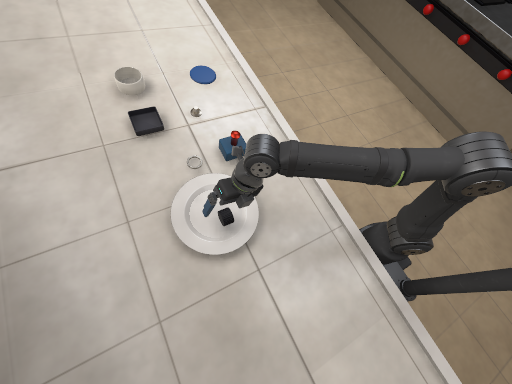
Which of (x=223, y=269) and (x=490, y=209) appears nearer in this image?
(x=223, y=269)

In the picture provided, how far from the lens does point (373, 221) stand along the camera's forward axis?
2009 millimetres

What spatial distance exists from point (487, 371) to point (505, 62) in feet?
8.34

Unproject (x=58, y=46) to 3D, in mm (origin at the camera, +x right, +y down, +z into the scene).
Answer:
(-806, -594, 940)

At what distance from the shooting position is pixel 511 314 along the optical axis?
1.88m

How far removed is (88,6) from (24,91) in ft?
1.90

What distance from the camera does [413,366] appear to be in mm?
676

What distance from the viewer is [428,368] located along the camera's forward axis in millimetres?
682

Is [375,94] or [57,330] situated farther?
[375,94]

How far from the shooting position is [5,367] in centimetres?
51.0

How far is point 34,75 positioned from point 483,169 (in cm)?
135.2

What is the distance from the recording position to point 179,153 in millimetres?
834

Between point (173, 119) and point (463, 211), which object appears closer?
point (173, 119)

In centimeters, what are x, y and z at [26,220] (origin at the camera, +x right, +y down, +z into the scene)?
(-64.1, 8.0, 64.4)

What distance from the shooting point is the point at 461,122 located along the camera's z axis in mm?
2513

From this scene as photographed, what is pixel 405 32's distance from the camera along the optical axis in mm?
2686

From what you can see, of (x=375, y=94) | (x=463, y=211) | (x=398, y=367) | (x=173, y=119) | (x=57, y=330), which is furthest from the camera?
(x=375, y=94)

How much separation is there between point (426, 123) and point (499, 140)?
2.97 m

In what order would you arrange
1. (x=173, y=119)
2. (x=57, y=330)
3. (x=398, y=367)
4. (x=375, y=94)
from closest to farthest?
(x=57, y=330)
(x=398, y=367)
(x=173, y=119)
(x=375, y=94)

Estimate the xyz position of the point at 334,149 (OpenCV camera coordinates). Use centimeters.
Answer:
(15.1, -8.2, 44.3)

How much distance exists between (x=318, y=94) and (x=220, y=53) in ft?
5.86

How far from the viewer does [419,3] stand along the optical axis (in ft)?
8.04

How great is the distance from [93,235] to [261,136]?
22.42 inches
